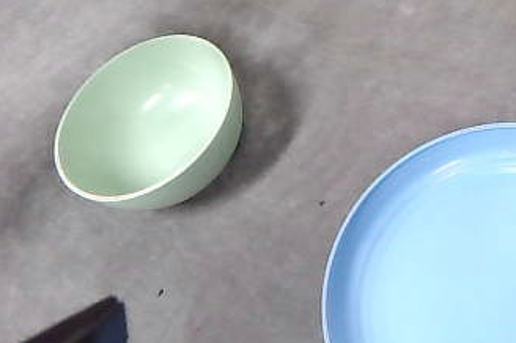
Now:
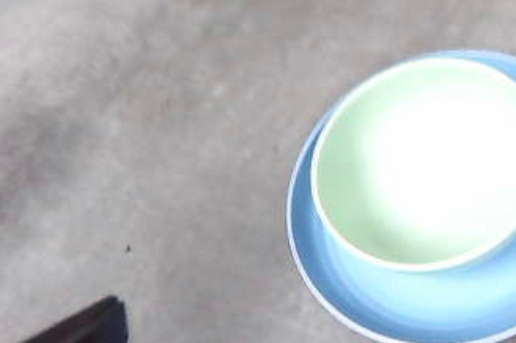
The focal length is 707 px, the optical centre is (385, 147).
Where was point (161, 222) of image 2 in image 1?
[196, 268]
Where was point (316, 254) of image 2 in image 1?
[348, 337]
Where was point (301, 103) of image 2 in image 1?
[354, 155]
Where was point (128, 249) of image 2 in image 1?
[160, 292]
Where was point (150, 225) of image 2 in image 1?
[185, 270]
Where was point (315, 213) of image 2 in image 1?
[352, 288]
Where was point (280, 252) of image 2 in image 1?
[312, 323]
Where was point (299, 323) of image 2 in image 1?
out of view
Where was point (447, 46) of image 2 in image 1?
out of view
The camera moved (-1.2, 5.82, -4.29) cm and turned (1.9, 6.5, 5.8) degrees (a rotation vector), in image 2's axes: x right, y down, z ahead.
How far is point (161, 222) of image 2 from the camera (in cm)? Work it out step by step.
In image 1: (196, 268)
Lens distortion: small
With the camera's turn undone = (196, 268) rotated by (-1.9, -6.5, -5.8) degrees = (121, 321)
Parallax in y = 321 − 222 = 99 px
Pixels from centre = 321 − 147 = 174 px
Depth = (focal length × move down − pixels from centre × move ahead) ÷ parallax = (707 × 5.82 − 174 × (-4.29)) ÷ 99 = (4114.74 − (-746.46)) ÷ 99 = 4861.2 ÷ 99 = 49.1 cm
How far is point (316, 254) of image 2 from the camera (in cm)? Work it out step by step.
In image 1: (348, 337)
Lens distortion: small
With the camera's turn undone = (348, 337) rotated by (-1.9, -6.5, -5.8) degrees = (287, 372)
Parallax in y = 372 − 254 = 118 px
Pixels from centre = 372 − 147 = 225 px
Depth = (focal length × move down − pixels from centre × move ahead) ÷ parallax = (707 × 5.82 − 225 × (-4.29)) ÷ 118 = (4114.74 − (-965.25)) ÷ 118 = 5079.99 ÷ 118 = 43.1 cm
